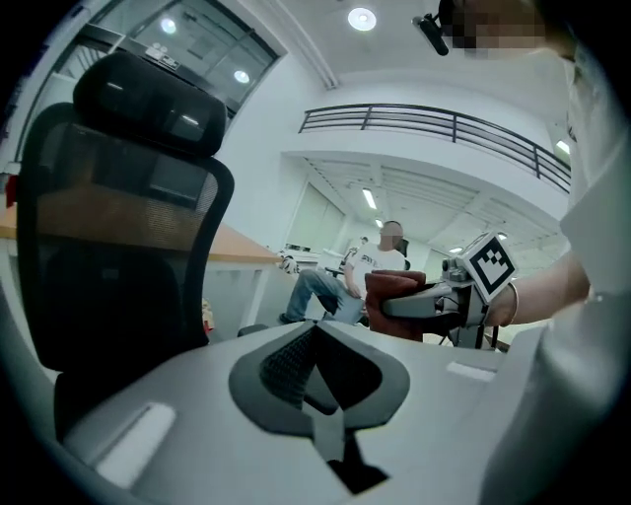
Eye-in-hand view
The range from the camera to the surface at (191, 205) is 27.1 centimetres.
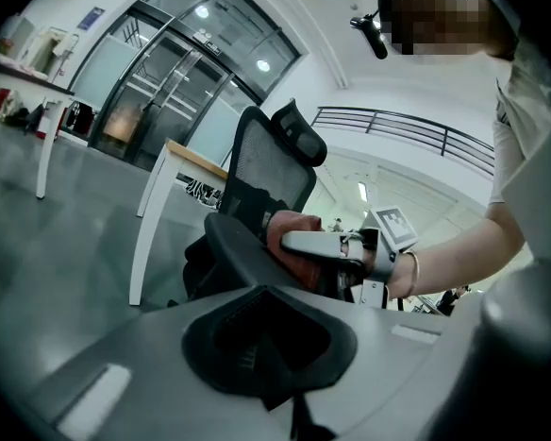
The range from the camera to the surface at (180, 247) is 104.8 centimetres.
